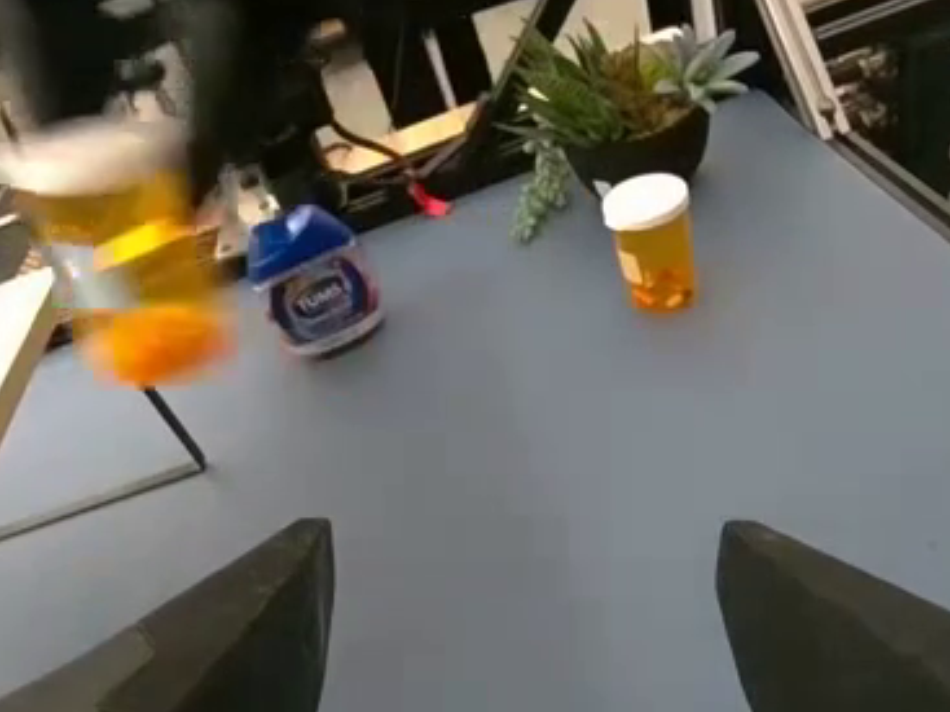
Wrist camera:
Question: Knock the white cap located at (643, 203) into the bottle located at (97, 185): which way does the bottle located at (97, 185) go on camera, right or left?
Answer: Left.

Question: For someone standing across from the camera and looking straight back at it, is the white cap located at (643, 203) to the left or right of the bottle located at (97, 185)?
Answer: Left.

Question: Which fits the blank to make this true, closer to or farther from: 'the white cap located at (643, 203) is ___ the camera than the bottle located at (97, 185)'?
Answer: Farther from.

